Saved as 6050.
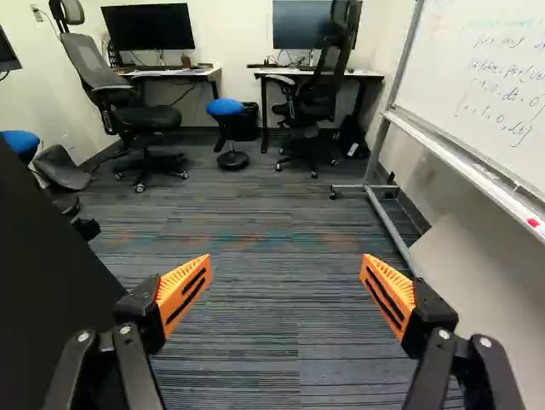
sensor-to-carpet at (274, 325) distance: 93.8 centimetres
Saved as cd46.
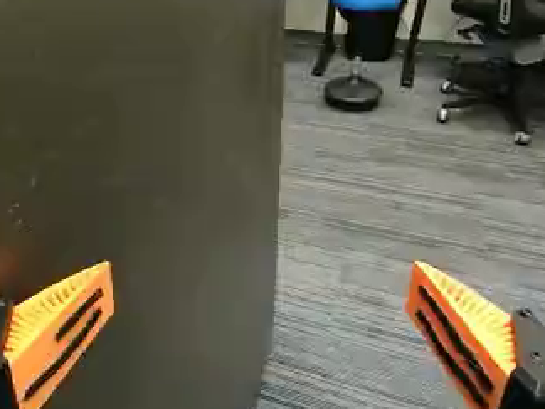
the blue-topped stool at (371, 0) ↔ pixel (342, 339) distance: 146.3 centimetres
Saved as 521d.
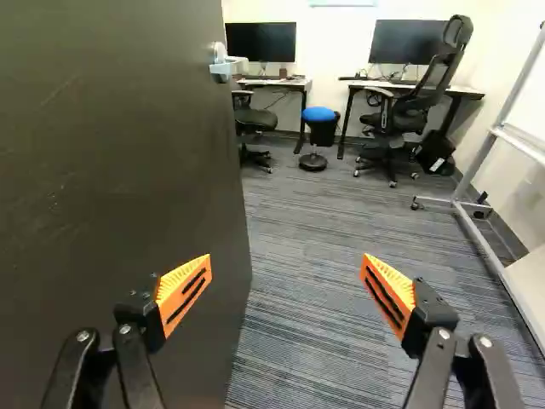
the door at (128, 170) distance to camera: 23.8 centimetres
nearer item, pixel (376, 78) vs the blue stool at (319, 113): the blue stool at (319, 113)
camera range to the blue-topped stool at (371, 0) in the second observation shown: 178.1 centimetres
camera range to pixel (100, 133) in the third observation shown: 19.9 centimetres
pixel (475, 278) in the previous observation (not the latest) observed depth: 130.1 centimetres
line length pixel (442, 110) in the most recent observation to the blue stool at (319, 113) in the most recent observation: 159.5 centimetres
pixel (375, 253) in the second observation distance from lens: 137.2 centimetres
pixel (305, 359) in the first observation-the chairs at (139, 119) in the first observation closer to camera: pixel (305, 359) in the first observation
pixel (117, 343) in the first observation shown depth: 9.7 centimetres
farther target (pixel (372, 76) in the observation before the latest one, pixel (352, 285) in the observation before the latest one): pixel (372, 76) in the observation before the latest one
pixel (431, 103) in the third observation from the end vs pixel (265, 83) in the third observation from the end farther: pixel (265, 83) in the third observation from the end
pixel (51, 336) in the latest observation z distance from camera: 16.3 centimetres
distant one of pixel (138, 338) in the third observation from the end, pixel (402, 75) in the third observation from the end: pixel (402, 75) in the third observation from the end
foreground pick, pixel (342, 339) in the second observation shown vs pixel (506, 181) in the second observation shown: pixel (342, 339) in the second observation shown
